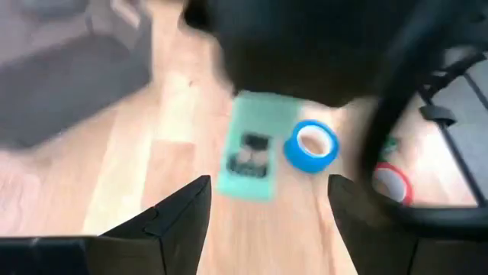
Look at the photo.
so is the blue tape roll left of the tool tip or what -> nope
Would the gripper still be short of the blue tape roll after advancing 290 mm in the direction it points? -> nope
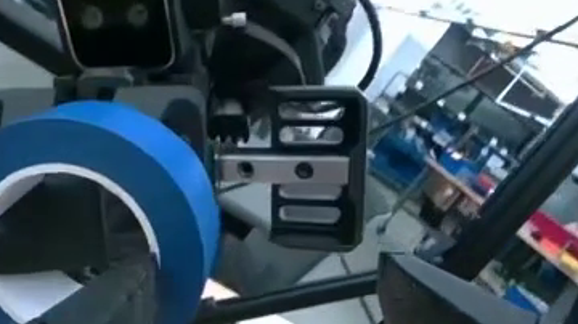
so is the blue tape roll left of the tool tip or what -> yep
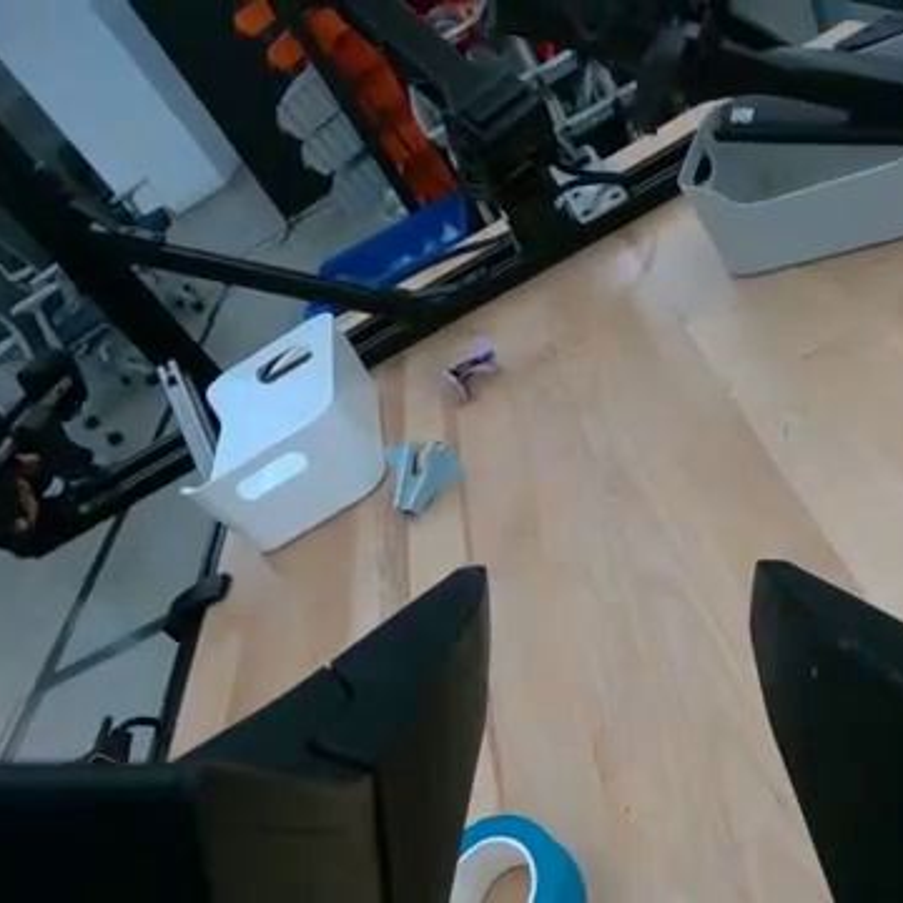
so is the blue tape roll left of the tool tip or what -> yep
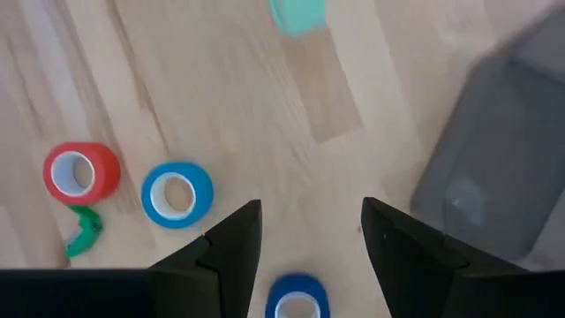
so is the blue tape roll @ <187, 171> left of the tool tip or what -> yep
